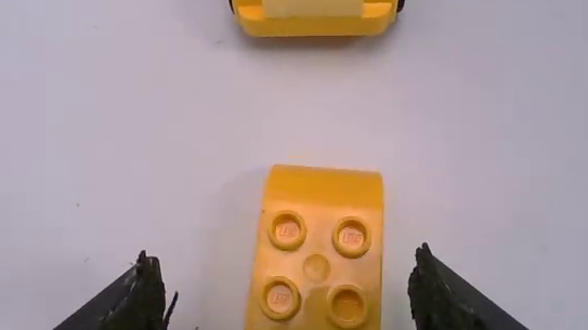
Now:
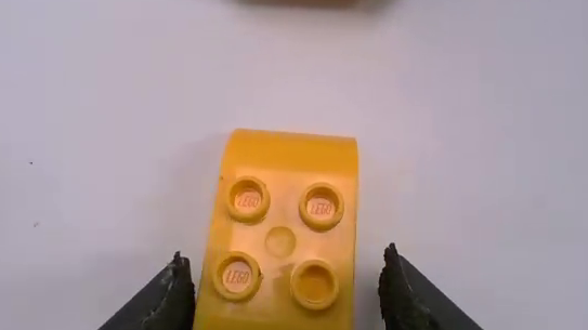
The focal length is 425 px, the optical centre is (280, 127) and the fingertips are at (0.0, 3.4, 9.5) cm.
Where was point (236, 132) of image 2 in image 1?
[274, 168]
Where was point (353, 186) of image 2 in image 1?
[379, 218]
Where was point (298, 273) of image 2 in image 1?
[332, 296]
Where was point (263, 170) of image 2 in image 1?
[300, 204]
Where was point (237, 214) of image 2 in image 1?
[278, 243]
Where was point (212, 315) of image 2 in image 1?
out of view
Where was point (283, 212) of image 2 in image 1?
[318, 241]
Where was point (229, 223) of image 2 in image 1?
[271, 251]
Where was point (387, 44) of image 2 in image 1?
[386, 78]
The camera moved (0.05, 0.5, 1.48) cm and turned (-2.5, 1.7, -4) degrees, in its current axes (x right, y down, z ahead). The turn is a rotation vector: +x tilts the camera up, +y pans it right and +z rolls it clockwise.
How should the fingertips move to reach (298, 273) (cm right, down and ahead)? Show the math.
Same point in image 1: (332, 296)
Lens distortion: small
Without the rotation = (332, 296) rotated by (2.5, -1.7, 4) degrees = (307, 277)
Disparity in x = 307 − 298 = 9 px, too small to triangulate
Estimated depth ≈ 8.2 cm
Right of the camera = (x − centre x) × depth ÷ focal length = (298 − 280) × 8.2 ÷ 425 = 0.3 cm
Down from the camera = (y − centre y) × depth ÷ focal length = (273 − 127) × 8.2 ÷ 425 = 2.8 cm
From the fingertips = (right, down, depth) − fingertips = (0.3, 2.8, 8.2) − (0.0, 3.4, 9.5) = (0.3, -0.6, -1.3) cm
Between the fingers? maybe
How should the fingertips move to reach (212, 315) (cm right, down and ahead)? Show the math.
Same point in image 1: out of view, so can't triangulate
Estimated depth ≈ 8.2 cm
Right of the camera = (x − centre x) × depth ÷ focal length = (212 − 280) × 8.2 ÷ 425 = -1.3 cm
Down from the camera = (y − centre y) × depth ÷ focal length = (315 − 127) × 8.2 ÷ 425 = 3.6 cm
From the fingertips = (right, down, depth) − fingertips = (-1.3, 3.6, 8.2) − (0.0, 3.4, 9.5) = (-1.3, 0.2, -1.3) cm
Between the fingers? yes
